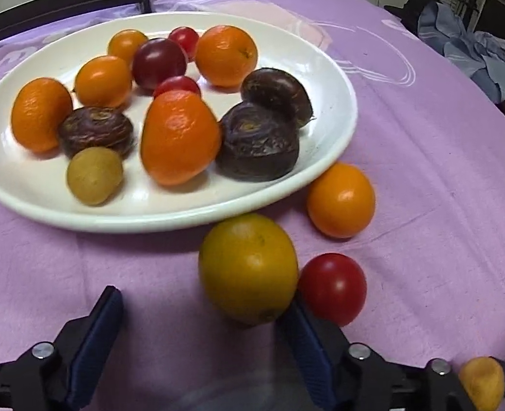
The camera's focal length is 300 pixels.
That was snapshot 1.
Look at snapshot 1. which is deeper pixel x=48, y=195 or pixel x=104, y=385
pixel x=48, y=195
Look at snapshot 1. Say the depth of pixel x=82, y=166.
approx. 0.114 m
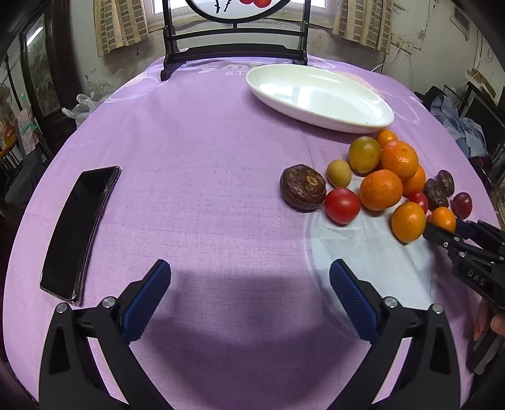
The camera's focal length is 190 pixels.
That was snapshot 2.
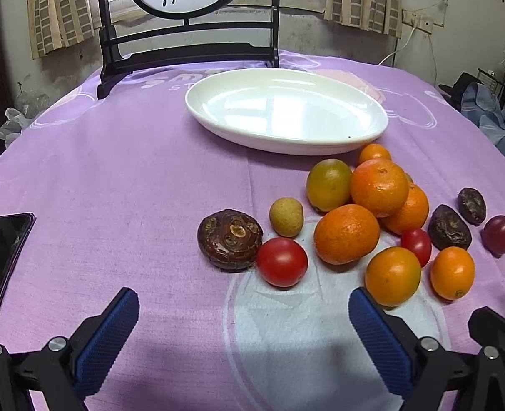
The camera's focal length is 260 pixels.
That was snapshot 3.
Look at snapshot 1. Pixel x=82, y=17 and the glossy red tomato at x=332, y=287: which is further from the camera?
pixel x=82, y=17
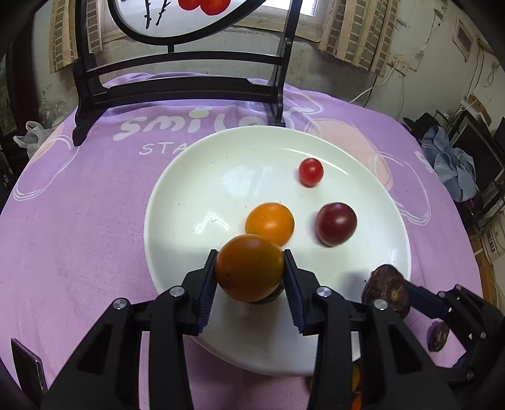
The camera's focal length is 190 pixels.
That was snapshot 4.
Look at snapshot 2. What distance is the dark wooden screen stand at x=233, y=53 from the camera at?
approx. 0.382 m
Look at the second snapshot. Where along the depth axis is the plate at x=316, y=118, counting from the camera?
approx. 0.200 m
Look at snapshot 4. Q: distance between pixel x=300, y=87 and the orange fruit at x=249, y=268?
approx. 1.005 m
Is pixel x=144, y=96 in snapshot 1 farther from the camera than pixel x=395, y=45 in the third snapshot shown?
no
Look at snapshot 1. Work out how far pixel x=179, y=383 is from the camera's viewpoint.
approx. 0.097 m
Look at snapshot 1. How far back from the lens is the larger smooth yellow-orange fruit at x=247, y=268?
approx. 0.095 m
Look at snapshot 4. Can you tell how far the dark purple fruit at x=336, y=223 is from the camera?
approx. 0.151 m
